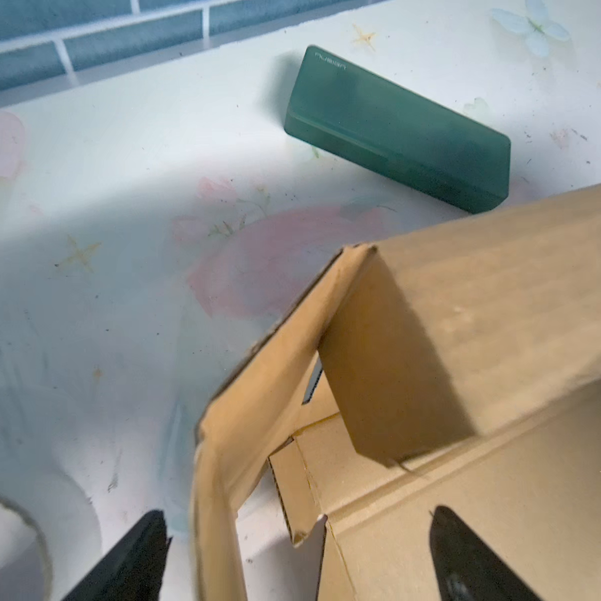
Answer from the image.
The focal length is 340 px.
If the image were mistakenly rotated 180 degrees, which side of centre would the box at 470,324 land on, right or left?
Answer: left
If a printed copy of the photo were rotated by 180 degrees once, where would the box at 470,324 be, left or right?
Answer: left
